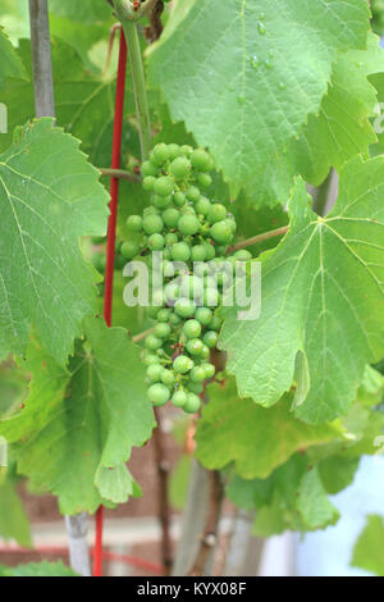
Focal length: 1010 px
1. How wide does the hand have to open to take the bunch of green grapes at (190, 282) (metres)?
0.063 m
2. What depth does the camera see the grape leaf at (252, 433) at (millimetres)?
671 mm
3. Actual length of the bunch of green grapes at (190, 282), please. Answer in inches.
5.4 in
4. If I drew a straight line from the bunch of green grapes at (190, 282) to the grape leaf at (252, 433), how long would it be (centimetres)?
19.1 cm
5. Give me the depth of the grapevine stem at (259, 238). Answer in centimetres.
56.3 cm
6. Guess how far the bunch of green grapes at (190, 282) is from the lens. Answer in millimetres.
513 mm
